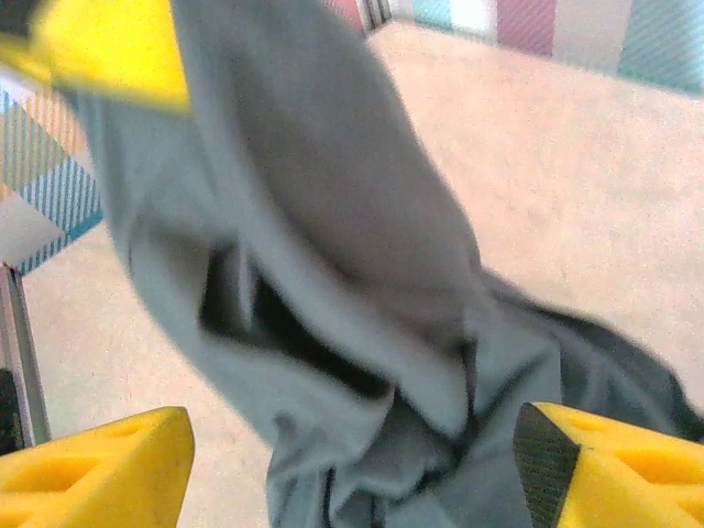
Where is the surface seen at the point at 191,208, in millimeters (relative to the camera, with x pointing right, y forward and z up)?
(-45, 126, 17)

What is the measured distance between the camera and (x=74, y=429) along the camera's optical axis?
0.413 meters

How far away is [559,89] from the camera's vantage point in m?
0.495

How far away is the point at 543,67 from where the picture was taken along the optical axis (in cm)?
52.8

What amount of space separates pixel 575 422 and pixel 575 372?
0.797ft

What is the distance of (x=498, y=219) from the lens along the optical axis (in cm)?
41.2

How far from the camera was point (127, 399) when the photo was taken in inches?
16.31

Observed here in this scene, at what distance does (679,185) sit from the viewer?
0.375m

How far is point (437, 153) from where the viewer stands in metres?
0.493

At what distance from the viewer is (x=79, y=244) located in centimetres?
60.0

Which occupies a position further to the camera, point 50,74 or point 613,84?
point 613,84

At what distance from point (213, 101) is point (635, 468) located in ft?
0.381

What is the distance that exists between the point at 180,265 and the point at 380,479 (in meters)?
0.172

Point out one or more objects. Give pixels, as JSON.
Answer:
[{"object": "shirt", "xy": [330, 286]}]

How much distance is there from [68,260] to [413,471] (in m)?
0.556

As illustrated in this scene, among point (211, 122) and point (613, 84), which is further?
point (613, 84)

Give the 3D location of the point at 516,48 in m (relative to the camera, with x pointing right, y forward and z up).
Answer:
(0.233, 0.590, 0.298)

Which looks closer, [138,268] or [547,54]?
[138,268]
